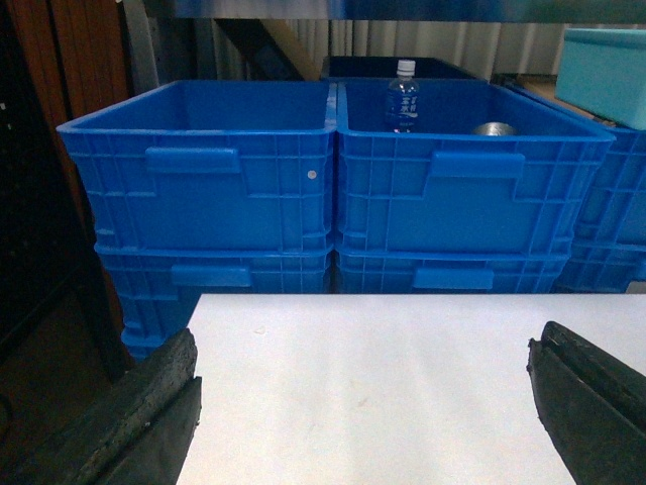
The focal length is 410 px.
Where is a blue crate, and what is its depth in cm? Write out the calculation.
Pixel: (192, 164)
Edges: (76, 164), (332, 167)
Apparent size = √((332 − 76)² + (167 − 164)²) = 256 px
Physical size ≈ 29.4 cm
Distance from the camera = focal length × physical size / apparent size = 410 × 29.4 / 256 = 47.1 cm
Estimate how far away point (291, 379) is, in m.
0.416
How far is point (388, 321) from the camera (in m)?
0.494
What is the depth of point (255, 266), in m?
0.531
